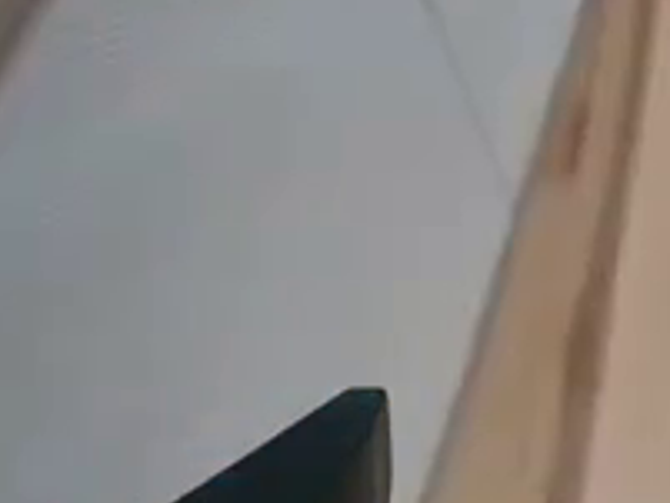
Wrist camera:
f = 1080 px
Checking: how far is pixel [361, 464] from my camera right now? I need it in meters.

Along the camera's viewing axis, pixel [361, 464] is 0.089 m out.

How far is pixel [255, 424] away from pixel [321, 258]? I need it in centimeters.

Taking depth into account, pixel [255, 424] and pixel [321, 258] are 3.3 cm apart.

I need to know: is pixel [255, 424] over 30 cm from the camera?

No.

